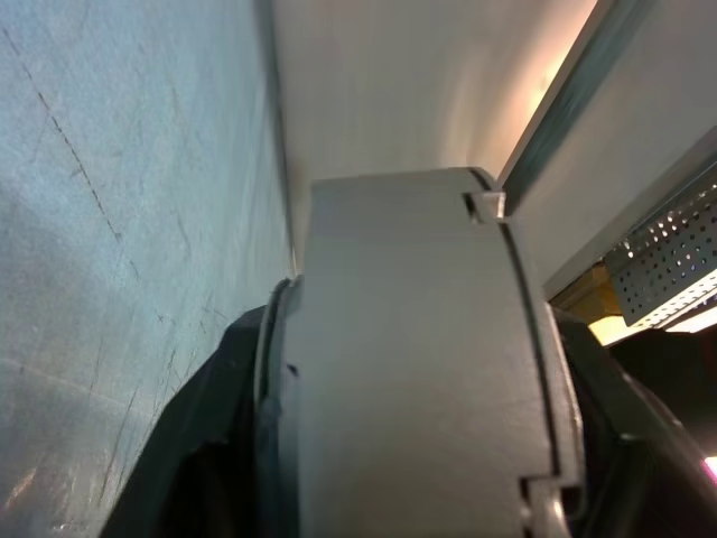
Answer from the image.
Which one's further back, the surface at [80, 296] or the housing at [415, 359]?
the surface at [80, 296]

how far between the surface at [602, 381] and the housing at [415, 359]
0.03 m

Check if the surface at [416, 201] is closer to camera than the surface at [139, 156]. Yes or no?
yes

